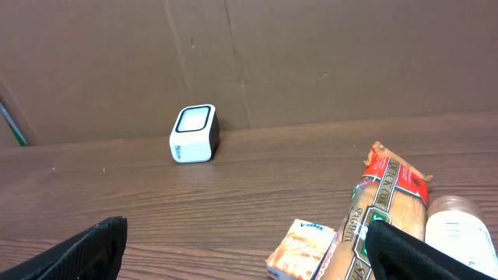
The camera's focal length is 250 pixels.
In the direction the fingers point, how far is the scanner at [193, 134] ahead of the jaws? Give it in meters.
0.408 m
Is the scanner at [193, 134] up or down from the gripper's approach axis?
down
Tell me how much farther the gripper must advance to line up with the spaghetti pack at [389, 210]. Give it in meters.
0.149 m
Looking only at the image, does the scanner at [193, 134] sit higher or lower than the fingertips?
higher
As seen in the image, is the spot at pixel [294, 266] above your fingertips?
no
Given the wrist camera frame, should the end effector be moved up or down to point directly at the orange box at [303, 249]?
down
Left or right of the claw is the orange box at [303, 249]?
right
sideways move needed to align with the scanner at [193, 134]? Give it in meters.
left: 0.114 m
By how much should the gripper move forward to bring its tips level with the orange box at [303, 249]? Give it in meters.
0.122 m
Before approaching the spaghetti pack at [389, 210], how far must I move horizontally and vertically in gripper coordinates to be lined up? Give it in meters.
right: 0.157 m, then down: 0.116 m
